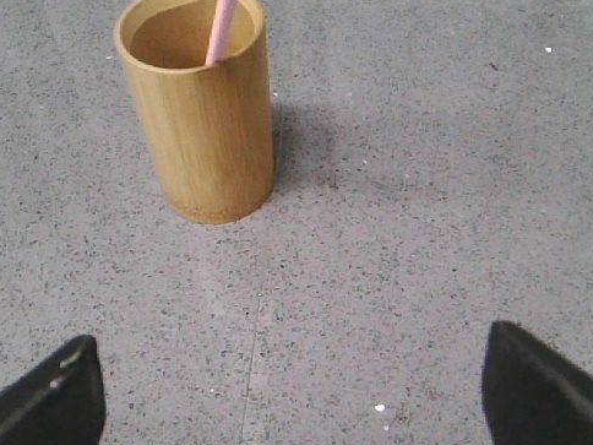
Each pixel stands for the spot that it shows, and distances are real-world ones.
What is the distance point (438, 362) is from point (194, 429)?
0.454 ft

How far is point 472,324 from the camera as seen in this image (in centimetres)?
35.6

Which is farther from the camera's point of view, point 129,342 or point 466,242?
point 466,242

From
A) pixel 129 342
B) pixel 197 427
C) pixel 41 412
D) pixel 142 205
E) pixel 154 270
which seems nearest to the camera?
pixel 41 412

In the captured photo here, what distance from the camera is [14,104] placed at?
0.474 m

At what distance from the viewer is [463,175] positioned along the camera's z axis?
0.426m

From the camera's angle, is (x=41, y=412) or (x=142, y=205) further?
(x=142, y=205)

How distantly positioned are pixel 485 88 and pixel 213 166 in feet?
0.813

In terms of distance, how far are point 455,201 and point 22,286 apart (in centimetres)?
28.5

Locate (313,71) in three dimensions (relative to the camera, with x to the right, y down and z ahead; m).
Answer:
(0.014, -0.125, 0.497)

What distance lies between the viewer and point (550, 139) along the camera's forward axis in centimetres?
44.7

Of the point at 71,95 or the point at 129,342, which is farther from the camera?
the point at 71,95

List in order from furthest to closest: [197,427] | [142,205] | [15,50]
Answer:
[15,50] → [142,205] → [197,427]

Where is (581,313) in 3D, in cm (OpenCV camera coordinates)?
(16.7, 5.3, 36.0)

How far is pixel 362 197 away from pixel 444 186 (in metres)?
0.058

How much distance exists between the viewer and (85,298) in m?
0.369

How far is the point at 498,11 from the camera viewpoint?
54.3 centimetres

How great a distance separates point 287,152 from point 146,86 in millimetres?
152

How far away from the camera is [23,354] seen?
34.6 cm

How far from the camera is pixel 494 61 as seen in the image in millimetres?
501

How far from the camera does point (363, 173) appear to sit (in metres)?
0.429

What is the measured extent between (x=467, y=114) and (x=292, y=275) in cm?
19.7

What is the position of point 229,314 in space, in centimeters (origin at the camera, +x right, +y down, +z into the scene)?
(-4.0, 5.5, 36.1)
